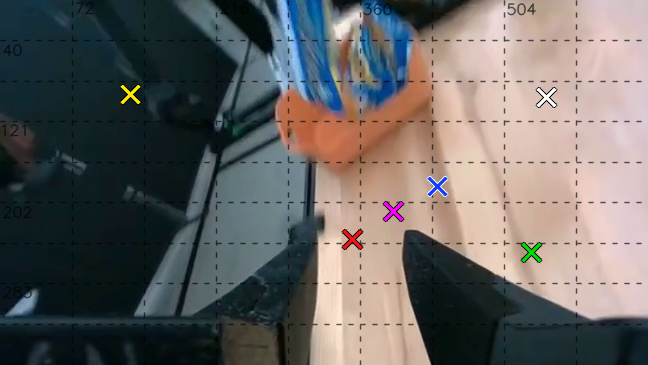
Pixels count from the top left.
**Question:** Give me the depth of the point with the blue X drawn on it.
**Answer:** I'd estimate 37.3 cm.

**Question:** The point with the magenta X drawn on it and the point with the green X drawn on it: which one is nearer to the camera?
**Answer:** The point with the green X drawn on it, by the look of it.

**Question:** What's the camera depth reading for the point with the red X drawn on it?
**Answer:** Looks like 41.1 cm.

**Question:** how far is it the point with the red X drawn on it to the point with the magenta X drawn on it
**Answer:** 5.9 cm or so.

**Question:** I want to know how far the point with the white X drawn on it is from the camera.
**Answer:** I'd estimate 34.3 cm.

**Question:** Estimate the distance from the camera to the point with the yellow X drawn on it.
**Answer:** About 257.5 cm.

